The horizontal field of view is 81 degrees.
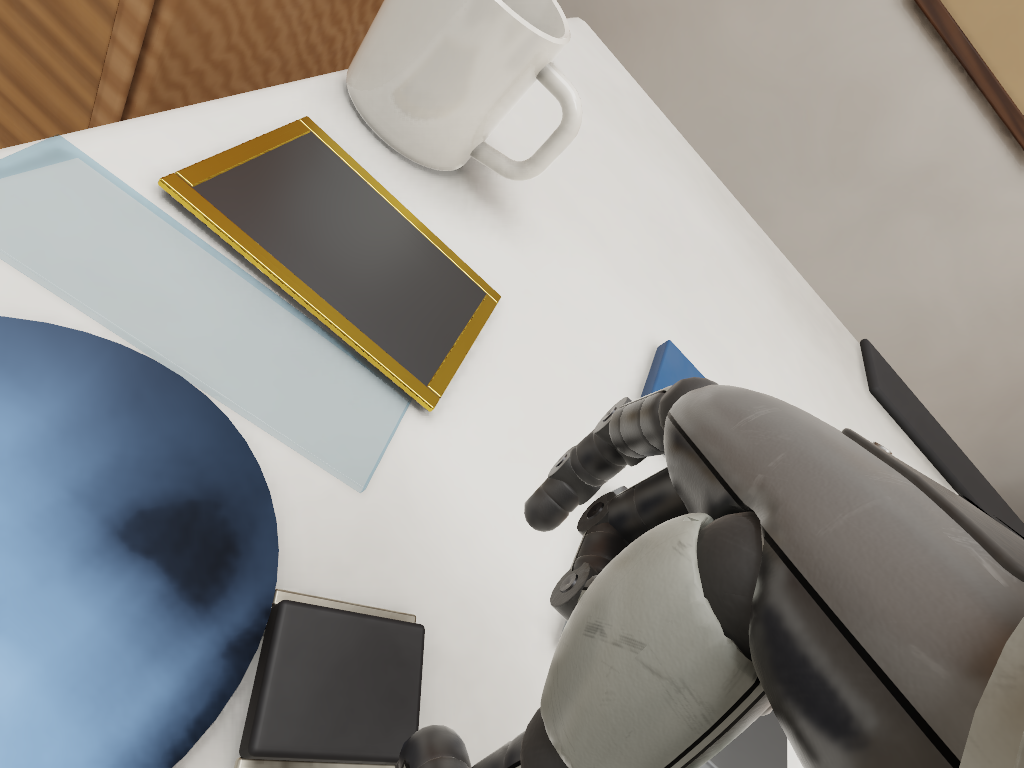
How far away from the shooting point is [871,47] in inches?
56.55

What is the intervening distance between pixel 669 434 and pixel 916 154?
183.6 cm

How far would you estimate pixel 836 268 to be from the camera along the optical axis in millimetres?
1733

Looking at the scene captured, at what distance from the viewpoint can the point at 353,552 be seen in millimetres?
198

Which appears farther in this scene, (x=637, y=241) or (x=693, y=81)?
(x=693, y=81)

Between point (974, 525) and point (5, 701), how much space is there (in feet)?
0.580

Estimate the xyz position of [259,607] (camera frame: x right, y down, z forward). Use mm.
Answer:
(-71, 63, 168)

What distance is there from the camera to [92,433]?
16.2 centimetres

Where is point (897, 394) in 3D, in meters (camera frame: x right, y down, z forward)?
(0.492, 0.013, 0.759)

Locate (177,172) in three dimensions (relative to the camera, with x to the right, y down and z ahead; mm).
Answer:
(-123, -78, 219)

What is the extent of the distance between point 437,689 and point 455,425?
0.337 feet

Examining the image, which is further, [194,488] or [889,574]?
[194,488]

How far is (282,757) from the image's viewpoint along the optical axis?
0.150 metres

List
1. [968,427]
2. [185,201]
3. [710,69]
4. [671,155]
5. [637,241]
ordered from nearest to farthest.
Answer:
[185,201] → [637,241] → [671,155] → [710,69] → [968,427]

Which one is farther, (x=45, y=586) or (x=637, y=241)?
(x=637, y=241)

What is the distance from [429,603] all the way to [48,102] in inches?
36.25

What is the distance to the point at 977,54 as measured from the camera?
1352 mm

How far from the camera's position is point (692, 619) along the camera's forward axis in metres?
0.070

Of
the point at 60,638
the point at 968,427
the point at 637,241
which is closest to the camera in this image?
the point at 60,638

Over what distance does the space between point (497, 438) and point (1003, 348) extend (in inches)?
78.84

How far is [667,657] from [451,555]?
16.0 centimetres

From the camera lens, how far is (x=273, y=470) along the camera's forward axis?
0.637 feet

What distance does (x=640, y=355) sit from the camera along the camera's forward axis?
395mm
